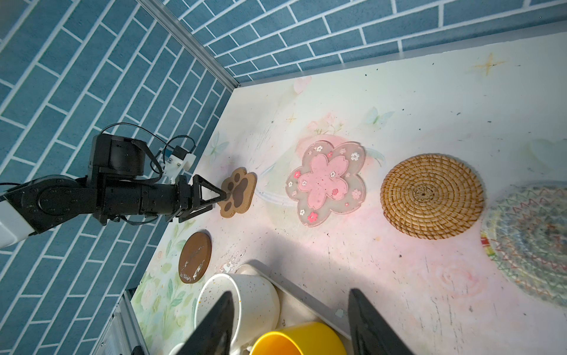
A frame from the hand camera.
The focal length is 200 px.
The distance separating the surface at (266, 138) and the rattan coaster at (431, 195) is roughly 14.1 inches.
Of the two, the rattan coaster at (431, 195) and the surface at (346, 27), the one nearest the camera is the rattan coaster at (431, 195).
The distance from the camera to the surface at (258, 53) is 21.9 inches.
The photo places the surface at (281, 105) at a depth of 20.0 inches.
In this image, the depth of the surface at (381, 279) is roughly 10.1 inches.
